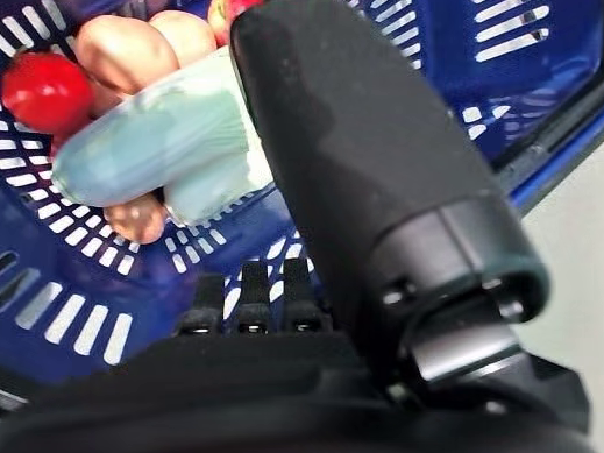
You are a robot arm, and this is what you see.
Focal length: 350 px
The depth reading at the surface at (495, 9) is 27 centimeters.
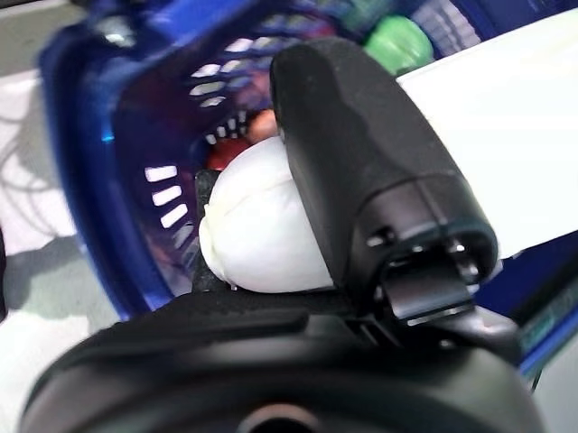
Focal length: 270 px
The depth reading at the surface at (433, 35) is 32 centimeters.
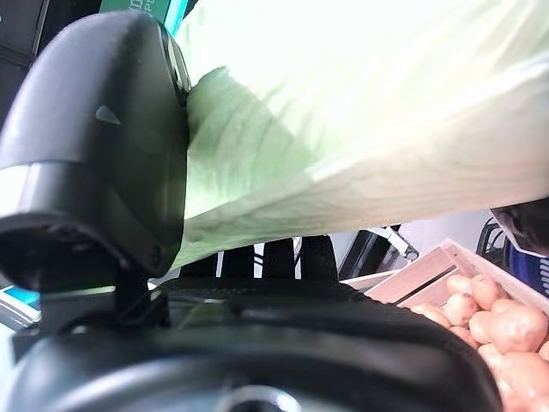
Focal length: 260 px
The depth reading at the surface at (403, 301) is 67 centimeters.
